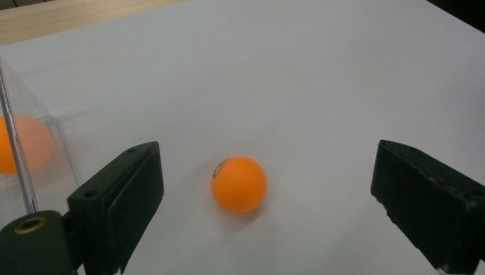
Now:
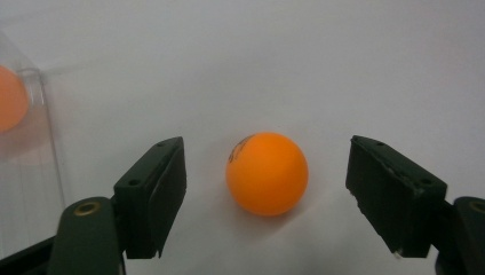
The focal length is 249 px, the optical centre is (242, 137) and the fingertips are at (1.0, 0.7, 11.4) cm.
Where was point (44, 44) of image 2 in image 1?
[55, 94]
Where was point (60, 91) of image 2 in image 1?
[72, 133]
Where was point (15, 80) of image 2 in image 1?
[39, 125]
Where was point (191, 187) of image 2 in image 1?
[182, 198]
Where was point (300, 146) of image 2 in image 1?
[260, 164]
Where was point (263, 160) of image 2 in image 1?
[236, 175]
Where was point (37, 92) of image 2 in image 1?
[55, 135]
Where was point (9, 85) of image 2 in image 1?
[35, 129]
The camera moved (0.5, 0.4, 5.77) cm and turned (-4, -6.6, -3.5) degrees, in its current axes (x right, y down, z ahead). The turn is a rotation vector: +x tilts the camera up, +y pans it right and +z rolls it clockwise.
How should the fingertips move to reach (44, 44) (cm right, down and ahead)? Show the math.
In image 1: (55, 94)
Lens distortion: small
With the camera's turn undone = (55, 94) rotated by (4, 6.6, 3.5) degrees = (97, 70)
Disparity in x = 97 − 44 = 53 px
Pixels from centre = 97 − 242 = -145 px
Depth = (focal length × move right − pixels from centre × move ahead) / disparity = (249 × 0.5 − (-145) × 5.77) / 53 = (124.5 − (-836.65)) / 53 = 961.15 / 53 = 18.1 cm
Right of the camera ≈ -14.6 cm
Down from the camera ≈ -6.9 cm
Offset = (right, down, depth) − fingertips = (-14.6, -6.9, 18.1) − (1.0, 0.7, 11.4) = (-15.6, -7.6, 6.7) cm
If I closed now, would that point be between the fingertips? no
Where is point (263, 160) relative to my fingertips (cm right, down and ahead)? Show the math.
In image 1: (236, 175)
Lens distortion: small
With the camera's turn undone = (236, 175) rotated by (4, 6.6, 3.5) degrees = (263, 158)
Disparity in y = 158 − 160 = -2 px, too small to triangulate
Estimated depth ≈ 10.7 cm
Right of the camera = (x − centre x) × depth / focal length = (263 − 242) × 10.7 / 249 = 0.9 cm
Down from the camera = (y − centre y) × depth / focal length = (160 − 137) × 10.7 / 249 = 1.0 cm
Offset = (right, down, depth) − fingertips = (0.9, 1.0, 10.7) − (1.0, 0.7, 11.4) = (-0.1, 0.3, -0.7) cm
If I closed now, would that point be between the fingertips? yes
